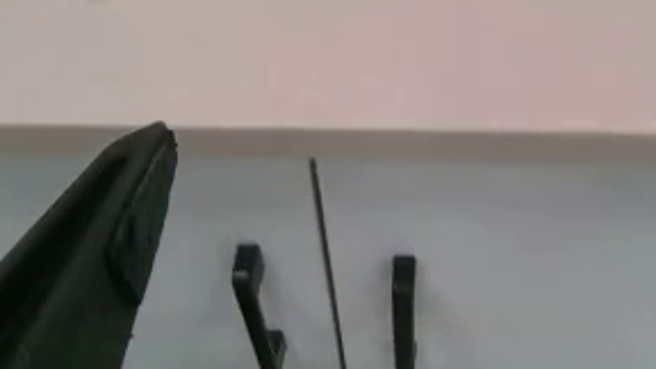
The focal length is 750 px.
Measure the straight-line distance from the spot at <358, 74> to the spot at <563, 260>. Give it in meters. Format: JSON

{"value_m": 0.131}

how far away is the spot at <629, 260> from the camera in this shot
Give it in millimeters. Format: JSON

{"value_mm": 340}

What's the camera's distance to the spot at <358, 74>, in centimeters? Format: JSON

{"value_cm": 32.4}

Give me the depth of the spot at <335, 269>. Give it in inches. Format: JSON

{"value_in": 14.7}

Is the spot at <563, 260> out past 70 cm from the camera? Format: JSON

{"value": false}

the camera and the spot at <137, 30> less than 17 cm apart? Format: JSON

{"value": false}

